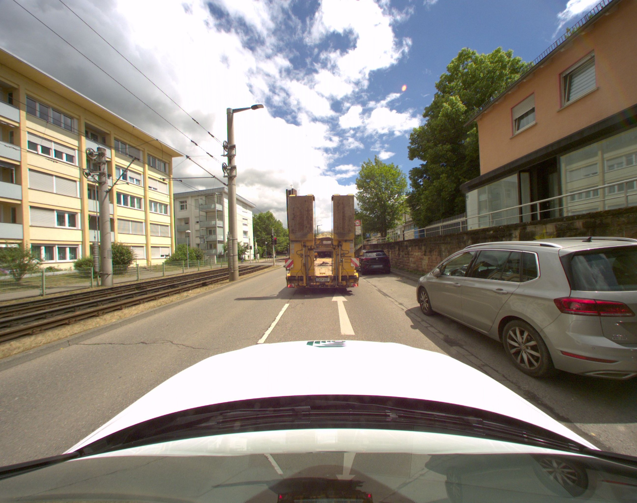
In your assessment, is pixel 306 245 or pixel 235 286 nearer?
pixel 306 245

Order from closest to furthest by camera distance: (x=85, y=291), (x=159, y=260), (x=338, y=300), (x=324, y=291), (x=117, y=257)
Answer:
(x=338, y=300)
(x=324, y=291)
(x=85, y=291)
(x=117, y=257)
(x=159, y=260)

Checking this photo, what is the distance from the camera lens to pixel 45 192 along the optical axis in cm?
1772

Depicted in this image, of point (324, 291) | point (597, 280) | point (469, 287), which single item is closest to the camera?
point (597, 280)

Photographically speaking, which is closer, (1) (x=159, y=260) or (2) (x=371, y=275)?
(2) (x=371, y=275)

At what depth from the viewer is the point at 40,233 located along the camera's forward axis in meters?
17.4

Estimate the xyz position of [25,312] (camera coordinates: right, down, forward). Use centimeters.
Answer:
(-958, 199, 768)

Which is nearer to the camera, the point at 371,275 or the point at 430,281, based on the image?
the point at 430,281

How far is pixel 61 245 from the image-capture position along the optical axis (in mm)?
18659

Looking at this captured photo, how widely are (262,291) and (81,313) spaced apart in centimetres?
509

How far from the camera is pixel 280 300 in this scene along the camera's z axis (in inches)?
295

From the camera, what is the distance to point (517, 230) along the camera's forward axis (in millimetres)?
5977

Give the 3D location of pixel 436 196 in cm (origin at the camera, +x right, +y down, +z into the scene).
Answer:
(707, -329, 1486)

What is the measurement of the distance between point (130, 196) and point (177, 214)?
25.1 metres

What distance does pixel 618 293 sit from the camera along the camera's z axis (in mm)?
2265

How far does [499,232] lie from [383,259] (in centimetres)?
828

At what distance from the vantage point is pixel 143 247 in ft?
85.6

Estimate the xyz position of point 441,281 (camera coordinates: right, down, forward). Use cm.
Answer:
(234, 60, 468)

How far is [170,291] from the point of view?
1028 cm

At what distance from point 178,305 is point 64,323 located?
8.19ft

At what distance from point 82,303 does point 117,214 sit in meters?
18.7

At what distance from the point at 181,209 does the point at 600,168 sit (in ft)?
184

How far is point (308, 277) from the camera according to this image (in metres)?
8.27
